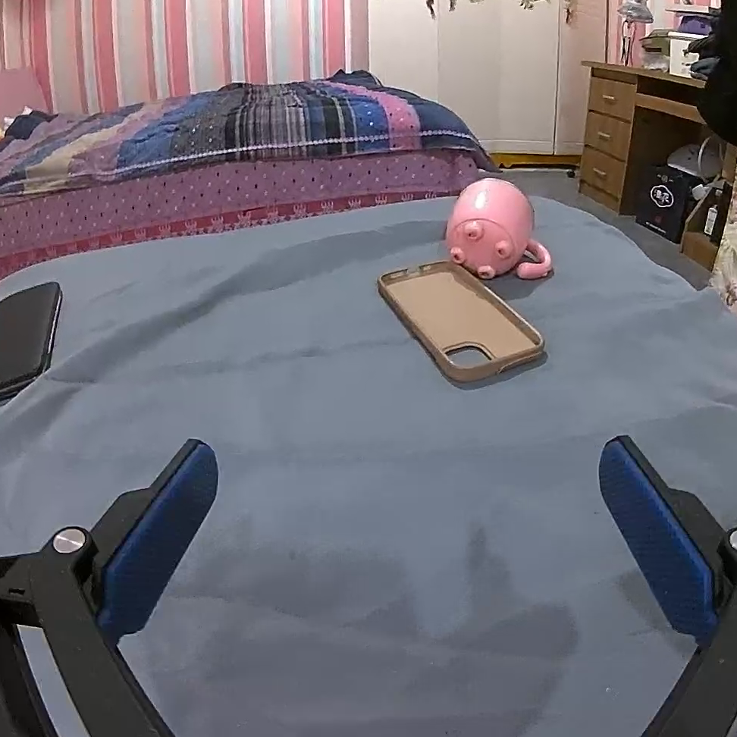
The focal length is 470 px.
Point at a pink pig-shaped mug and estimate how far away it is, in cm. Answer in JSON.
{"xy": [487, 239], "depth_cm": 38.2}
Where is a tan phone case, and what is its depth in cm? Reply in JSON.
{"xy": [441, 304], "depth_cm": 36.6}
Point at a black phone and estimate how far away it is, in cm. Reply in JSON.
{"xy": [16, 348], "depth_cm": 27.8}
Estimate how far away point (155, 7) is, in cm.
220.5
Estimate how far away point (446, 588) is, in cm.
17.2
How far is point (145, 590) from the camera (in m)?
0.07
